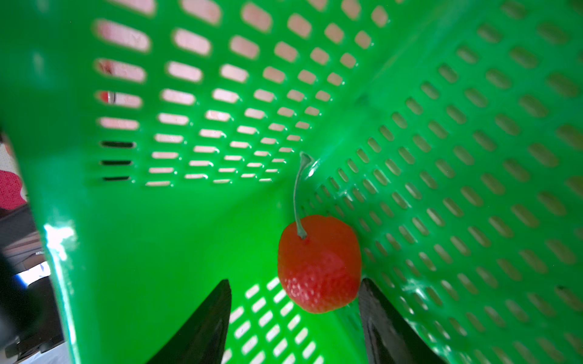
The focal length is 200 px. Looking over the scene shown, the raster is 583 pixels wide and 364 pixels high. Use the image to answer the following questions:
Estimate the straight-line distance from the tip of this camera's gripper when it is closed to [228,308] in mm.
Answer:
30

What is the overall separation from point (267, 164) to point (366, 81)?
0.057m

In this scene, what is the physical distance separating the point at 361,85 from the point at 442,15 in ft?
0.107

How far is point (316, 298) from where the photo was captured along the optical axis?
86mm

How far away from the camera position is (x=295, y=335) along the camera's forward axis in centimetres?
11.5

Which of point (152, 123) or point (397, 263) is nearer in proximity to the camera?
point (152, 123)

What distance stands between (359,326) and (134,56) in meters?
0.141

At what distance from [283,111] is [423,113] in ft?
0.180

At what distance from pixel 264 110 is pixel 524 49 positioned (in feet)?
0.277

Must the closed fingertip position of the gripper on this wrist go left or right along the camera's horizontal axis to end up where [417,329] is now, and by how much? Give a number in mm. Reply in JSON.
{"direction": "right", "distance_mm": 57}

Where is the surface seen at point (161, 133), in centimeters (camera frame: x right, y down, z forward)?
(-4.4, -1.5, 7.0)

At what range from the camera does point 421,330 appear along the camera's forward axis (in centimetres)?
9.3

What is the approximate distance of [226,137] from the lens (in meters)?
0.082

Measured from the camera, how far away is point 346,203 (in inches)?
4.10

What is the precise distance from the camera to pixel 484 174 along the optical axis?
71 millimetres

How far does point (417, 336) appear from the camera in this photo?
65 millimetres

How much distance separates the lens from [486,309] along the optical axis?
77mm

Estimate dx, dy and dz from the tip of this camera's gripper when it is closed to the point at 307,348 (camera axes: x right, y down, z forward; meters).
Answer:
(0.009, 0.039, 0.020)

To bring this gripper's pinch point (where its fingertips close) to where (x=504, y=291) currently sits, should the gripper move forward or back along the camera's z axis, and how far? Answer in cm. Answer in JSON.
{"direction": "back", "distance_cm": 2.2}

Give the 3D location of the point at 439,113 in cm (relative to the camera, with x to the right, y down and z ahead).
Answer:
(5.6, -2.3, 7.6)

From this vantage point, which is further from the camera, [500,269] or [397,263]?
[397,263]

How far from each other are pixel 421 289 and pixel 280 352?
77 mm

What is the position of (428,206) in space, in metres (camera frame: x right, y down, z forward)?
(0.056, 0.011, 0.083)

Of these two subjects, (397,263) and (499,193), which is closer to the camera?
(499,193)

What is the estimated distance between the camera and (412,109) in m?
0.081
